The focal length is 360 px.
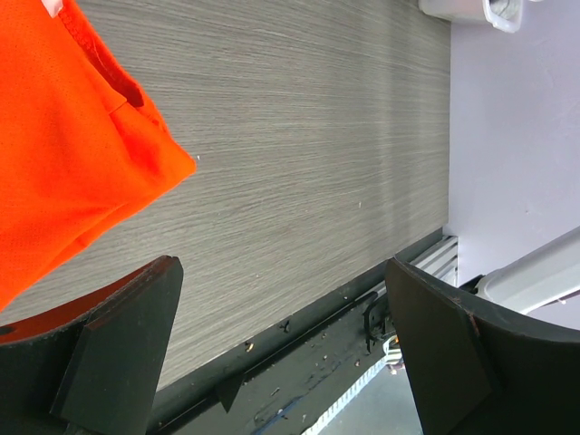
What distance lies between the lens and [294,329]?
413 mm

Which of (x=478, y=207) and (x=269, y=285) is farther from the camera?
(x=478, y=207)

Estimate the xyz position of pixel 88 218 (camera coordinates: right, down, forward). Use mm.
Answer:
(-113, 0, 197)

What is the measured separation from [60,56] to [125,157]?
0.176 feet

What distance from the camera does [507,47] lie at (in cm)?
65.2

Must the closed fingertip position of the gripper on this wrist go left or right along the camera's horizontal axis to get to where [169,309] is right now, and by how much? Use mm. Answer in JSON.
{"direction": "left", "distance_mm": 42}

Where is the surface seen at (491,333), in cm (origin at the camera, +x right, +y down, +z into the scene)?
(4.1, 2.3, 7.2)

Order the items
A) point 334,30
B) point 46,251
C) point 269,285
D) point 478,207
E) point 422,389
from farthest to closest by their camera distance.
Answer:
1. point 478,207
2. point 334,30
3. point 269,285
4. point 46,251
5. point 422,389

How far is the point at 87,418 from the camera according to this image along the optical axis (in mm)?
79

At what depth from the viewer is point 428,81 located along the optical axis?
0.61 metres

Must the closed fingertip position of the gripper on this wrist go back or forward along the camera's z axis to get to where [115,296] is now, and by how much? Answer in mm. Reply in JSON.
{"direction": "back", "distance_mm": 55}

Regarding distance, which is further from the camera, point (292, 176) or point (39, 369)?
point (292, 176)

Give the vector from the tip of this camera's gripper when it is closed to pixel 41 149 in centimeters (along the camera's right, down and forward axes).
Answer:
(-11.6, -5.2, 1.9)

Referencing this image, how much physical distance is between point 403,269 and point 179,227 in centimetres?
19.3

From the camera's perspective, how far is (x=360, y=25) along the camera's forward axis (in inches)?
17.18

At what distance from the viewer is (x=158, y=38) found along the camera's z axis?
24.8 centimetres

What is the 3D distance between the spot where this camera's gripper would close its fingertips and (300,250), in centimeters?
23.5

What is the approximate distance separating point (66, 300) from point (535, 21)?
0.81 meters

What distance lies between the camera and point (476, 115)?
0.71 m

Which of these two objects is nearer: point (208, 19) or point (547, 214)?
point (208, 19)

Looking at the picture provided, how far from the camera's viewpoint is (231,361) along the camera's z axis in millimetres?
346

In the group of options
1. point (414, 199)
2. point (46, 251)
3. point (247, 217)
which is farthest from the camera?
point (414, 199)

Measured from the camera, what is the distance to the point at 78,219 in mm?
193

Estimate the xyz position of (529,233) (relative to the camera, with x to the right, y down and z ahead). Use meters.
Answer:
(0.475, 0.028, 0.701)

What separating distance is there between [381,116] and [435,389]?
444 mm

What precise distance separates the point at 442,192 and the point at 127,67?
0.63 meters

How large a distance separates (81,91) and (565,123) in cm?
75.3
